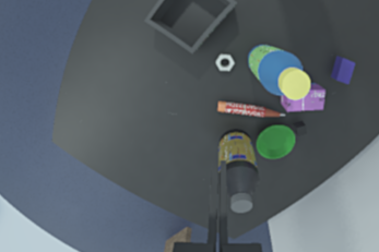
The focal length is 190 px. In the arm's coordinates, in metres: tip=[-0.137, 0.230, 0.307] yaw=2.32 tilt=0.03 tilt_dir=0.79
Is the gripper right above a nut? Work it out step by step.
Nut: pixel (225, 68)
Going straight down, the gripper lands at: (219, 73)
Error right in the image ≈ 0.009 m
Error up in the image ≈ 0.012 m
Image right, in the arm's axes = (cos(yaw), sin(yaw)) = (cos(2.32), sin(2.32)) = (-0.681, 0.732)
Image up, in the arm's axes = (-sin(yaw), cos(yaw)) = (-0.732, -0.681)
Move = error right · image right + error up · image up = 0.009 · (-0.681, 0.732) + 0.012 · (-0.732, -0.681) = (-0.015, -0.002) m
Goal = tip + move = (-0.137, 0.230) + (-0.015, -0.002) = (-0.152, 0.228) m
Length of the move = √((-0.015)² + (-0.002)²) = 0.015 m
Lined up (within 0.02 m)? 0.015 < 0.02, so yes
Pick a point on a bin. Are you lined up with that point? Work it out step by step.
Bin: pixel (190, 10)
Going straight down, the gripper lands at: (219, 73)
Error right in the image ≈ -0.046 m
Error up in the image ≈ 0.111 m
Image right, in the arm's axes = (cos(yaw), sin(yaw)) = (cos(2.32), sin(2.32)) = (-0.681, 0.732)
Image up, in the arm's axes = (-sin(yaw), cos(yaw)) = (-0.732, -0.681)
Move = error right · image right + error up · image up = -0.046 · (-0.681, 0.732) + 0.111 · (-0.732, -0.681) = (-0.050, -0.109) m
Goal = tip + move = (-0.137, 0.230) + (-0.050, -0.109) = (-0.187, 0.121) m
Length of the move = √((-0.050)² + (-0.109)²) = 0.120 m
Lined up (within 0.02 m)? 0.120 ≥ 0.02, so no
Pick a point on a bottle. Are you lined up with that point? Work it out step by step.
Bottle: pixel (274, 69)
Going straight down, the gripper lands at: (219, 73)
Error right in the image ≈ 0.057 m
Error up in the image ≈ 0.035 m
Image right, in the arm's axes = (cos(yaw), sin(yaw)) = (cos(2.32), sin(2.32)) = (-0.681, 0.732)
Image up, in the arm's axes = (-sin(yaw), cos(yaw)) = (-0.732, -0.681)
Move = error right · image right + error up · image up = 0.057 · (-0.681, 0.732) + 0.035 · (-0.732, -0.681) = (-0.064, 0.018) m
Goal = tip + move = (-0.137, 0.230) + (-0.064, 0.018) = (-0.201, 0.248) m
Length of the move = √((-0.064)² + 0.018²) = 0.066 m
Lined up (within 0.02 m)? 0.066 ≥ 0.02, so no
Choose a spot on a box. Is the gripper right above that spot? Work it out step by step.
Box: pixel (307, 102)
Going straight down, the gripper lands at: (219, 73)
Error right in the image ≈ 0.148 m
Error up in the image ≈ -0.030 m
Image right, in the arm's axes = (cos(yaw), sin(yaw)) = (cos(2.32), sin(2.32)) = (-0.681, 0.732)
Image up, in the arm's axes = (-sin(yaw), cos(yaw)) = (-0.732, -0.681)
Move = error right · image right + error up · image up = 0.148 · (-0.681, 0.732) + (-0.030) · (-0.732, -0.681) = (-0.079, 0.129) m
Goal = tip + move = (-0.137, 0.230) + (-0.079, 0.129) = (-0.216, 0.359) m
Length of the move = √((-0.079)² + 0.129²) = 0.151 m
Lined up (within 0.02 m)? 0.151 ≥ 0.02, so no
